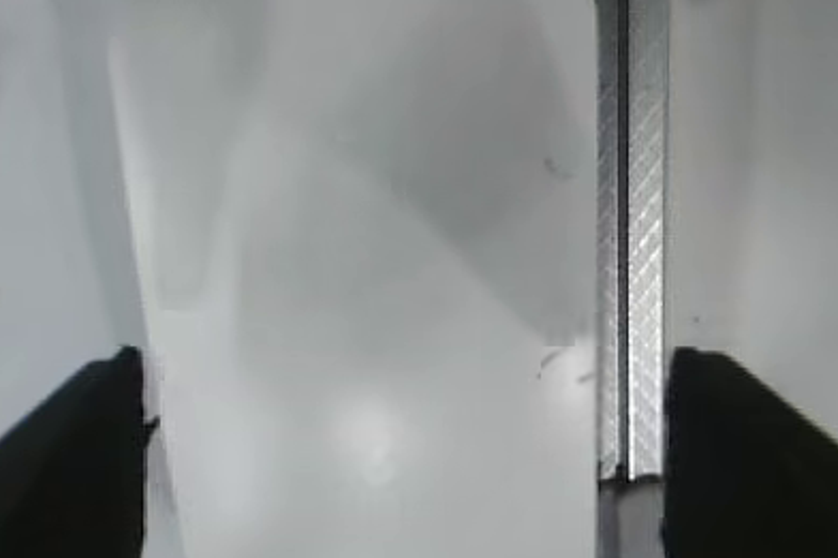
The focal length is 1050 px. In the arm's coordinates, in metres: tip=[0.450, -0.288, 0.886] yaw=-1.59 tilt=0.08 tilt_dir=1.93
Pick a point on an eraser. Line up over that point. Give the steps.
Eraser: at (370, 311)
Going straight down, the gripper lands at: (406, 335)
Error right in the image ≈ -0.004 m
Error up in the image ≈ 0.004 m
Image right, in the arm's axes = (cos(yaw), sin(yaw)) = (cos(-1.59), sin(-1.59)) = (-0.019, -1.000)
Image up, in the arm's axes = (-sin(yaw), cos(yaw)) = (1.000, -0.019)
Move = error right * image right + error up * image up = -0.004 * (-0.019, -1.000) + 0.004 * (1.000, -0.019) = (0.004, 0.004) m
New position = tip + move = (0.450, -0.288) + (0.004, 0.004) = (0.454, -0.284) m
Length of the move = sqrt(0.004^2 + 0.004^2) = 0.006 m
Lined up before moving (within 0.02 m)? 0.006 < 0.02, so yes
